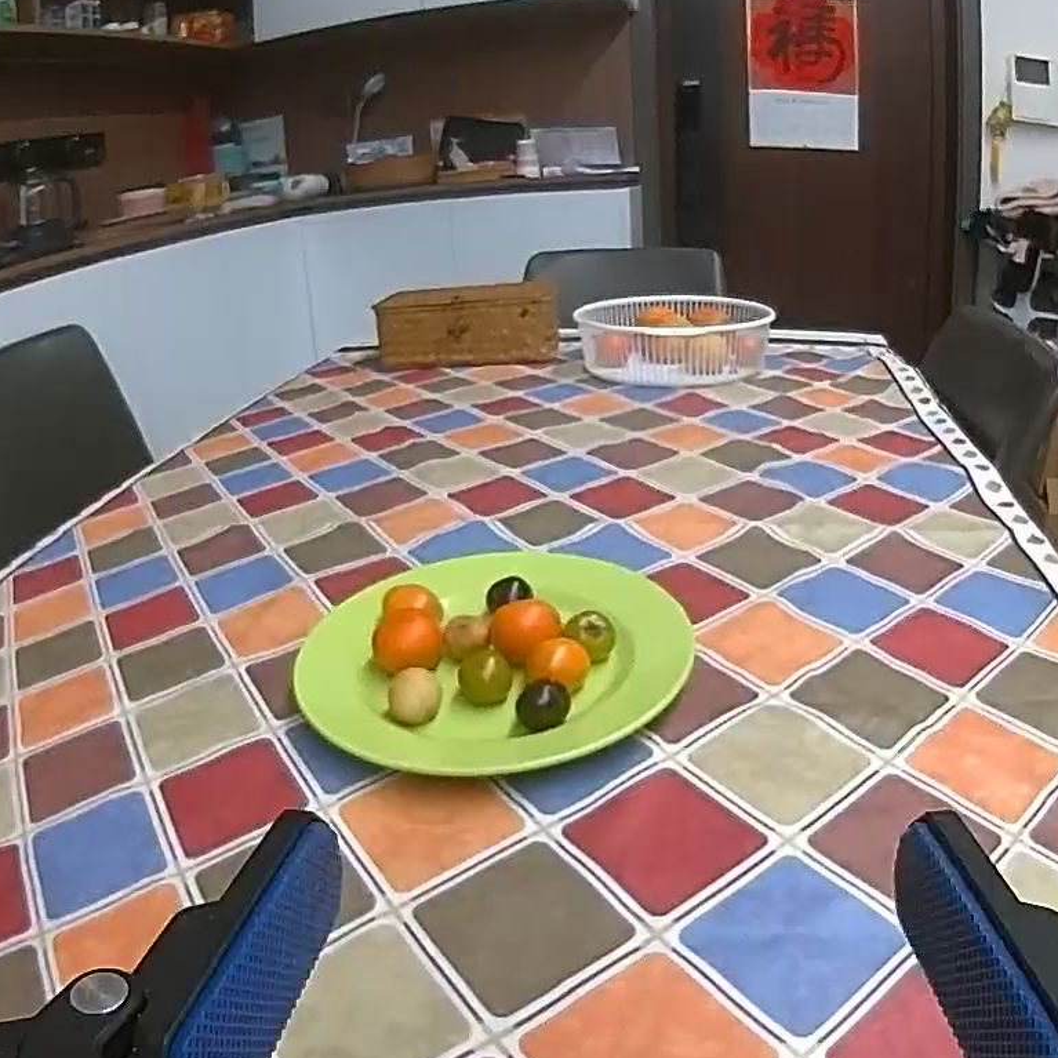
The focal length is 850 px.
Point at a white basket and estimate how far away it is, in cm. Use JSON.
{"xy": [672, 340], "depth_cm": 98.0}
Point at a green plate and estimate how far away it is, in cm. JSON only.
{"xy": [642, 702], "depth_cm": 41.1}
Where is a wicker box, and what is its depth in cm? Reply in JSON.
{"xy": [469, 326], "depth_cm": 112.0}
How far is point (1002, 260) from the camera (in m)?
2.08
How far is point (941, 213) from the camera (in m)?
2.27
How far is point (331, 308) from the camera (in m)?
2.14
